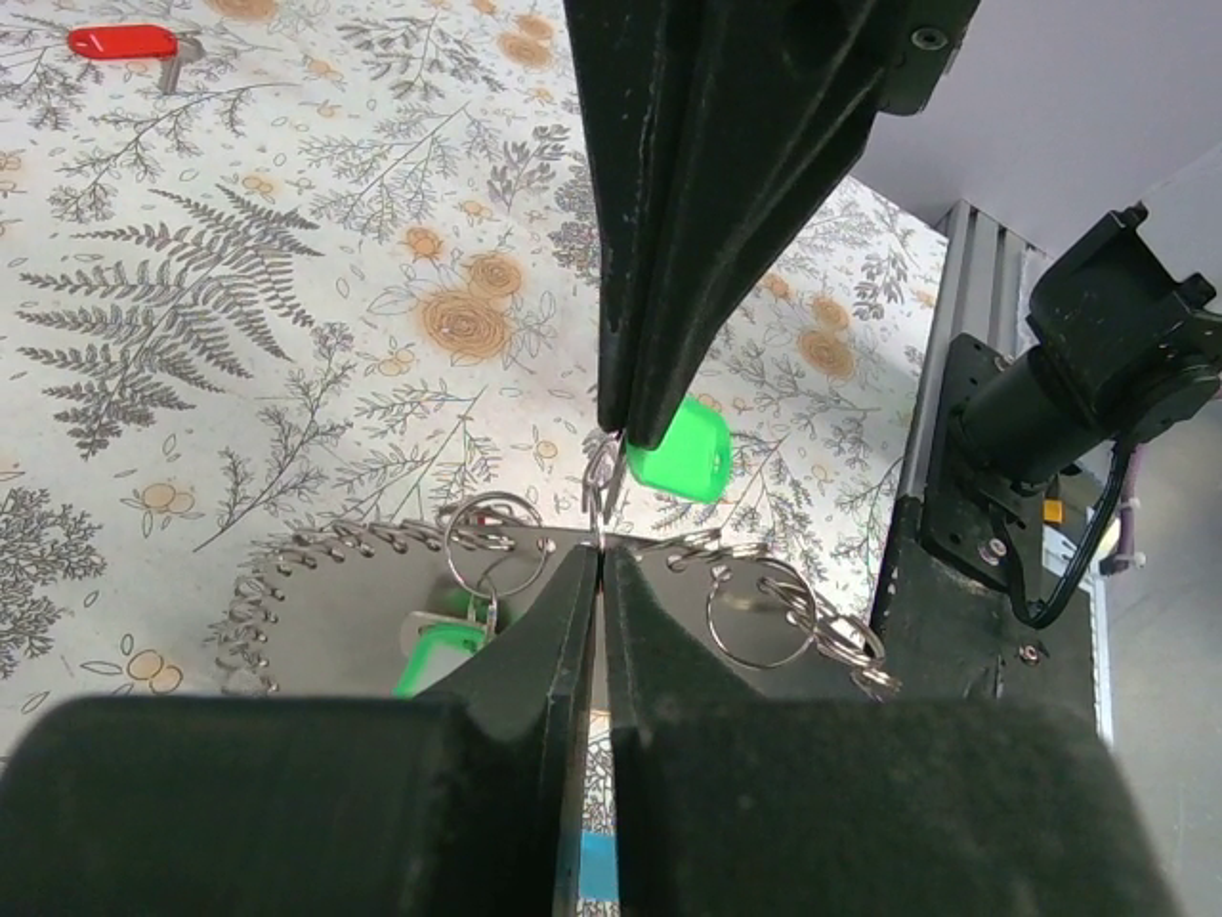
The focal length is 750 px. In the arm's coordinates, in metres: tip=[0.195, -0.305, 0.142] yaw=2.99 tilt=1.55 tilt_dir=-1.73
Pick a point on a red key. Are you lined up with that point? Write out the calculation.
Red key: at (125, 42)
Where the gripper would land if lowered straight down: (457, 754)
Error right in the image: about -0.217 m
Error up in the image: about 0.325 m
Image right, in the arm's axes = (cos(yaw), sin(yaw)) = (cos(2.99), sin(2.99)) = (-0.989, 0.151)
Image up, in the arm's axes = (-sin(yaw), cos(yaw)) = (-0.151, -0.989)
Move = error right * image right + error up * image up = -0.217 * (-0.989, 0.151) + 0.325 * (-0.151, -0.989) = (0.166, -0.354) m
Target = tip + move = (0.195, -0.305) + (0.166, -0.354) = (0.361, -0.659) m
Length of the move = sqrt(0.166^2 + (-0.354)^2) = 0.391 m
Lined up (within 0.02 m)? 0.391 >= 0.02, so no
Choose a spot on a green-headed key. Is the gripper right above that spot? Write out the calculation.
Green-headed key: at (686, 453)
Where the gripper would land if lowered straight down: (457, 754)
Error right in the image: about 0.017 m
Error up in the image: about 0.026 m
Image right, in the arm's axes = (cos(yaw), sin(yaw)) = (cos(2.99), sin(2.99)) = (-0.989, 0.151)
Image up, in the arm's axes = (-sin(yaw), cos(yaw)) = (-0.151, -0.989)
Move = error right * image right + error up * image up = 0.017 * (-0.989, 0.151) + 0.026 * (-0.151, -0.989) = (-0.021, -0.023) m
Target = tip + move = (0.195, -0.305) + (-0.021, -0.023) = (0.174, -0.328) m
Length of the move = sqrt((-0.021)^2 + (-0.023)^2) = 0.031 m
Lined up (within 0.02 m)? 0.031 >= 0.02, so no
